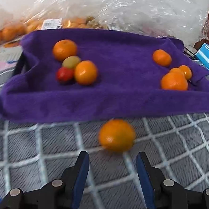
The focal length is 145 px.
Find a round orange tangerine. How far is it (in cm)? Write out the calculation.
Position in the image: (117, 135)
Opposite edges: (98, 133), (135, 138)
Apparent size = √((135 - 98)² + (138 - 133)²) = 37 px
True size ≈ 3.5 cm
Distance = focal length · true size / apparent size = 145 · 3.5 / 37 = 13.7 cm
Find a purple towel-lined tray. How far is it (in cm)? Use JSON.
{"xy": [110, 101], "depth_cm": 15.0}
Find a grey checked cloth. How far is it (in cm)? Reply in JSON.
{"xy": [32, 143], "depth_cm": 12.8}
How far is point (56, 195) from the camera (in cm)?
6.4
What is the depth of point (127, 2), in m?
0.273
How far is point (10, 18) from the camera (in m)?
0.244
